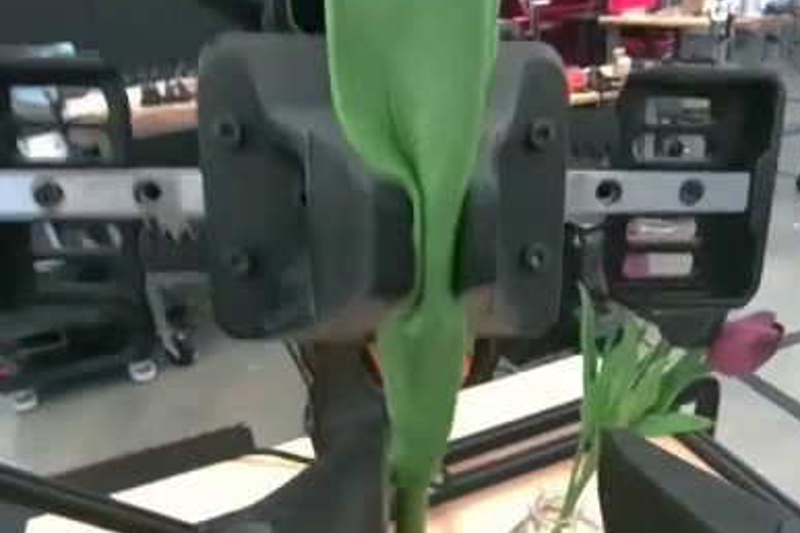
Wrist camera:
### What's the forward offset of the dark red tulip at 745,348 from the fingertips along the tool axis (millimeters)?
273 millimeters

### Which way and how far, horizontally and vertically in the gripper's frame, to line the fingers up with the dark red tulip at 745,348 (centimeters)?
right: 17.5 centimeters and down: 9.1 centimeters

